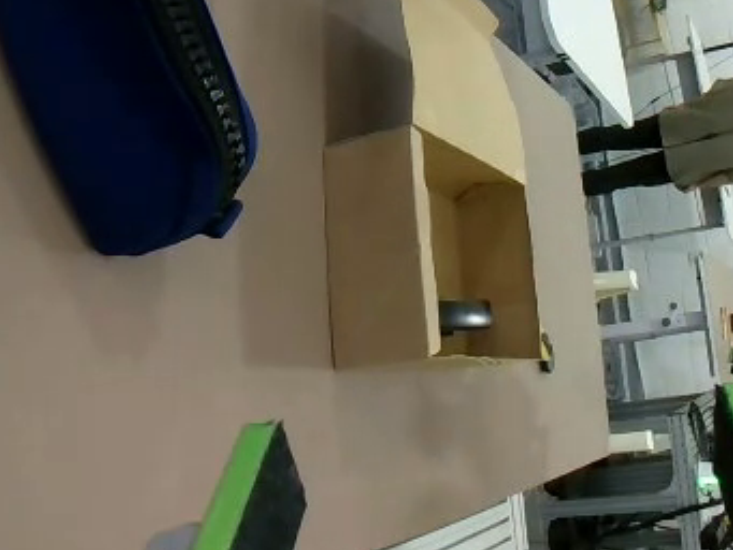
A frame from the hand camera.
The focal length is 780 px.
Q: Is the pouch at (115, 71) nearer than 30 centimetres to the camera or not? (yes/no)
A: no
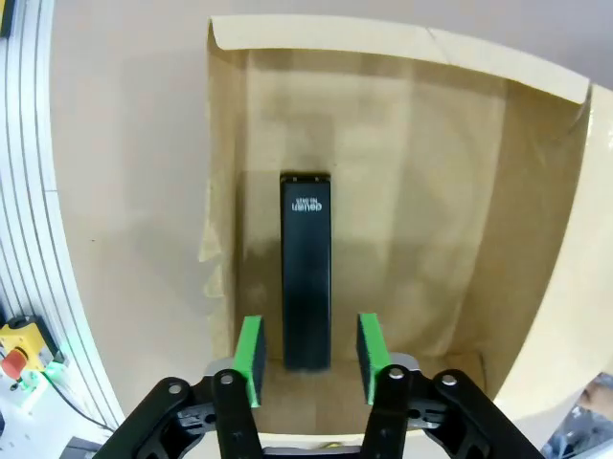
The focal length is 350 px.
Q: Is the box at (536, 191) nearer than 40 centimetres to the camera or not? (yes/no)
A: yes
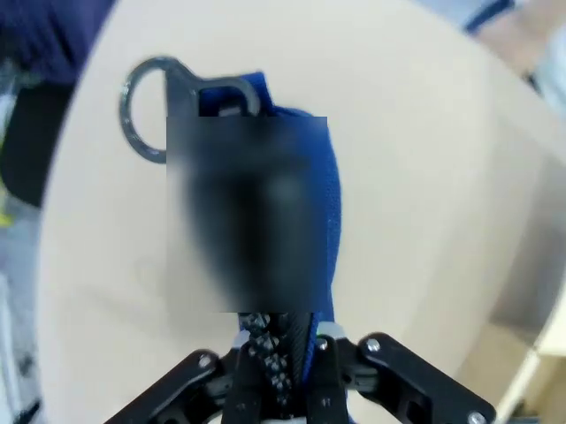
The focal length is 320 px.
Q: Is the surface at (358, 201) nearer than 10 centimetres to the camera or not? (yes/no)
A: no
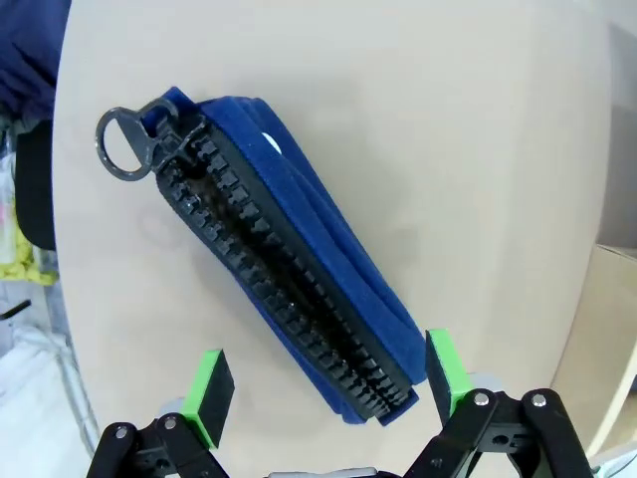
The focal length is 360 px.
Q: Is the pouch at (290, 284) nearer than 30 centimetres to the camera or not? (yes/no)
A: yes
